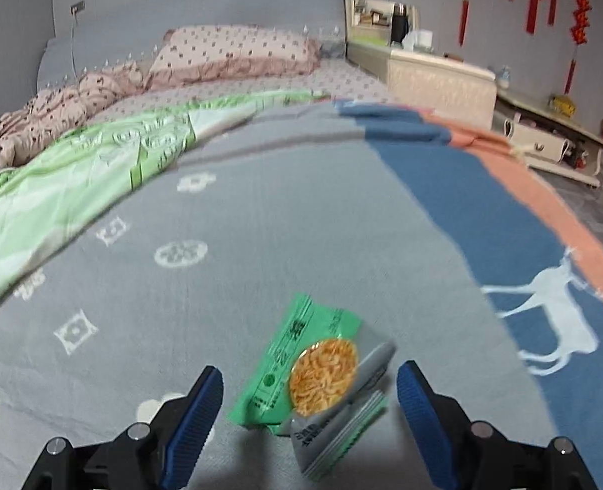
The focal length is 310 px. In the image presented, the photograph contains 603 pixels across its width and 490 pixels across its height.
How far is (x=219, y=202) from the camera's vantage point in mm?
311

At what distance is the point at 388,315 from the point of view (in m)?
0.198

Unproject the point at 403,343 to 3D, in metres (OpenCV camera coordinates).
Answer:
(0.065, 0.061, 0.181)

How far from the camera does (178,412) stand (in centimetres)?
7.9

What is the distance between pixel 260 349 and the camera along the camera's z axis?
0.597 feet

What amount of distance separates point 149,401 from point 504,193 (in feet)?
1.299

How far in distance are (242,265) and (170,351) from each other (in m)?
0.088

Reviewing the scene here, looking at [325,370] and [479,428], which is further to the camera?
[325,370]

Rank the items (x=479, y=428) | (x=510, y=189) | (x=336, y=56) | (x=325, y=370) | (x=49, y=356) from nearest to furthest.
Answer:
1. (x=479, y=428)
2. (x=325, y=370)
3. (x=49, y=356)
4. (x=510, y=189)
5. (x=336, y=56)

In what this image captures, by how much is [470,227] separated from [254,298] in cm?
20.4

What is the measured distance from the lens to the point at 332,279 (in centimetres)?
22.5

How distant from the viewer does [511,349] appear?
16.5cm

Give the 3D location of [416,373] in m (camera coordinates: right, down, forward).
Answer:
(0.042, 0.045, 0.098)

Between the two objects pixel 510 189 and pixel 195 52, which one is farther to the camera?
pixel 195 52

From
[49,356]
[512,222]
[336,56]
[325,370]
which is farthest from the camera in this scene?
[336,56]

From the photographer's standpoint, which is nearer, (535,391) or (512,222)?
(535,391)

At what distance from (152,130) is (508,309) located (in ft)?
1.902

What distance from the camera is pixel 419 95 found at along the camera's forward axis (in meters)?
0.948

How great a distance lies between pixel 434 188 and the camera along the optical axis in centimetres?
31.1

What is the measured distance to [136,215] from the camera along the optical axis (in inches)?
12.20

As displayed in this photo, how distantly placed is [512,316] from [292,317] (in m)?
0.162

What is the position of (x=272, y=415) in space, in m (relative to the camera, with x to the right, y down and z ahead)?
(-0.015, 0.083, 0.135)

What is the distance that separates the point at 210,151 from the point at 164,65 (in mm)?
1124
